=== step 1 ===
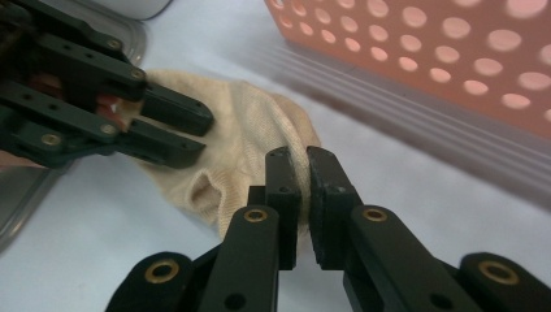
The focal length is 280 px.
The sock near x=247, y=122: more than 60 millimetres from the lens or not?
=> yes
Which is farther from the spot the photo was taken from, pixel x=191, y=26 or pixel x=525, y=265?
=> Pixel x=191, y=26, by depth.
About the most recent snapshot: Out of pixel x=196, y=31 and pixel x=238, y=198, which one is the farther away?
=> Pixel x=196, y=31 is deeper.
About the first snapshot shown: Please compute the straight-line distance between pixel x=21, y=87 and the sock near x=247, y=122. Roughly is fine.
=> Just about 102 millimetres.
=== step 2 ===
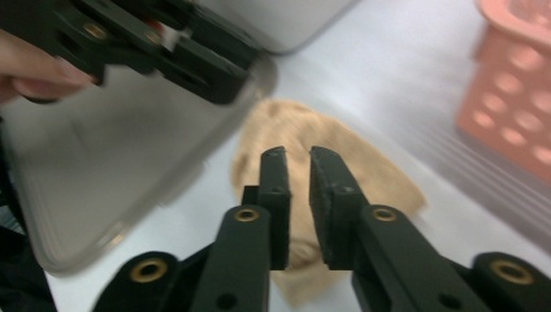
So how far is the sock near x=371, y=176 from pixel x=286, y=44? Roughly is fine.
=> About 140 millimetres apart.
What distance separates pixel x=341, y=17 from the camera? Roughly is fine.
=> Estimated at 230 millimetres.
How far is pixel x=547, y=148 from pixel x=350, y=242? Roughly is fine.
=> It's about 117 millimetres.
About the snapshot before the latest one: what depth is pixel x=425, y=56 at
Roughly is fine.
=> Its depth is about 122 millimetres.
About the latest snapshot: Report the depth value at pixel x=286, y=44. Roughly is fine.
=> Approximately 220 millimetres.
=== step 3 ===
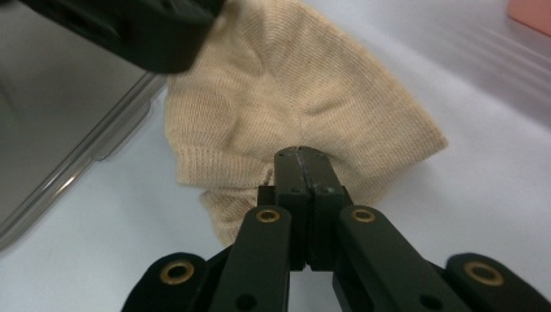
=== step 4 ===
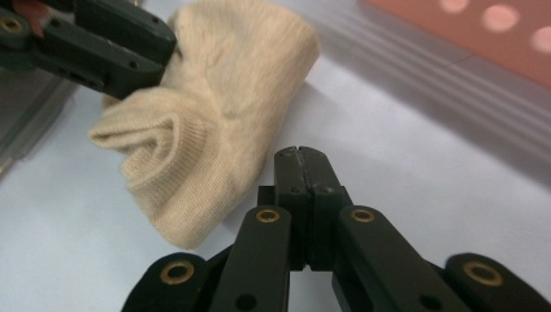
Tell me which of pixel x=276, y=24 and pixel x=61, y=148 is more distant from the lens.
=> Pixel x=61, y=148, I'd say.
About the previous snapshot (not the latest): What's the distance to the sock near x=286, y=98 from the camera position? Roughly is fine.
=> About 96 millimetres from the camera.
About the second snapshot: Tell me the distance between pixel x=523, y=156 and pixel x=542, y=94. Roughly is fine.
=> ~45 millimetres
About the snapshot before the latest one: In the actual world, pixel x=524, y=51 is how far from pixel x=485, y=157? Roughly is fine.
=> Close to 46 millimetres.
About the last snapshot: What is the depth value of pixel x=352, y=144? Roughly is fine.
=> Estimated at 113 millimetres.
